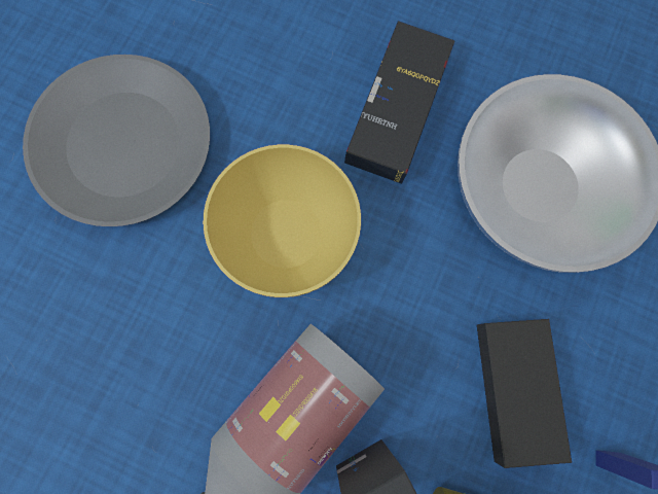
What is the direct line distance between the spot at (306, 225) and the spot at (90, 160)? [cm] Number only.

18

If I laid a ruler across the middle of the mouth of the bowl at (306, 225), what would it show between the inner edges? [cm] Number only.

10

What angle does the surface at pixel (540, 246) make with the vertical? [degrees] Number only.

60

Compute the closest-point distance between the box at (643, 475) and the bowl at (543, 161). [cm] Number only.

13

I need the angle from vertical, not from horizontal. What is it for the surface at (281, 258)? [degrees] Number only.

90

